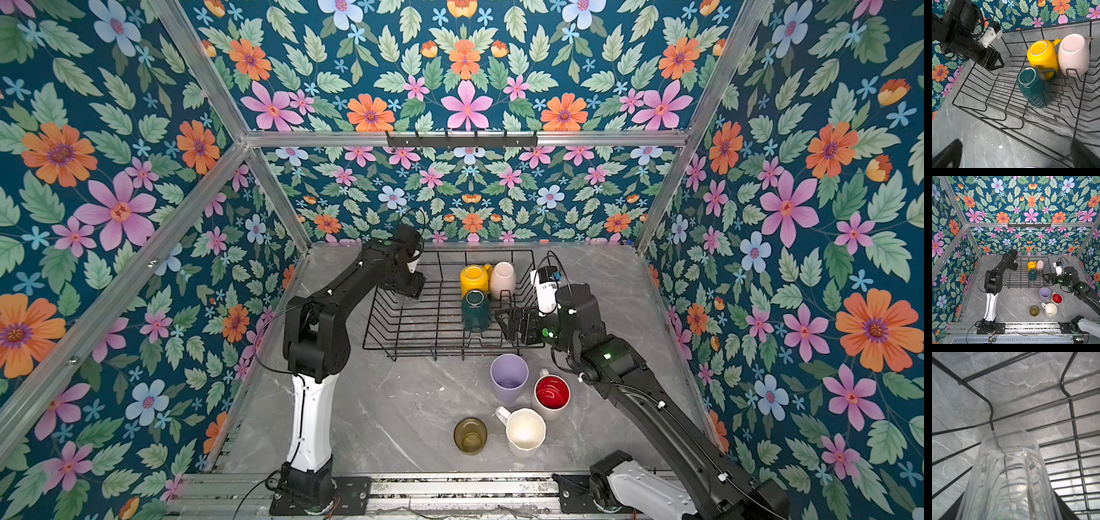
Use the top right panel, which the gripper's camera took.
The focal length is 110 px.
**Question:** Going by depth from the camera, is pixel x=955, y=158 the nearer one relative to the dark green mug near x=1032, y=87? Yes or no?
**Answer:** yes

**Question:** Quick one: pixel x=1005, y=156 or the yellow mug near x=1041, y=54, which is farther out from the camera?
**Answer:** pixel x=1005, y=156

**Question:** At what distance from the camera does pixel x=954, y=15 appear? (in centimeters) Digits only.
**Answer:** 26.4

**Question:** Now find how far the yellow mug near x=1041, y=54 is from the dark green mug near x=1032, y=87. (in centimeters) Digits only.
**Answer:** 9.4

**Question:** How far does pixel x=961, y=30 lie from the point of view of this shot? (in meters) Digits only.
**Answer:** 0.286

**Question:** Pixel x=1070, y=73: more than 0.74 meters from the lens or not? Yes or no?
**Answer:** no

